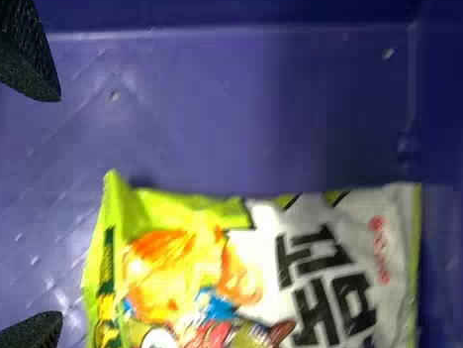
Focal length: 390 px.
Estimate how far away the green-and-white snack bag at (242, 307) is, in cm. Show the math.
Real size: about 23.0 cm
Edge pixels: (83, 301), (416, 314)
Size in pixels = sqrt((416 - 83)^2 + (314 - 301)^2) = 333 px
Depth = focal length * real size / size in pixels = 390 * 23.0 / 333 = 26.9 cm
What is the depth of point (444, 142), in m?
0.245
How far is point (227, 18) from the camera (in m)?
0.319
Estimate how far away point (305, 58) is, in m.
0.315
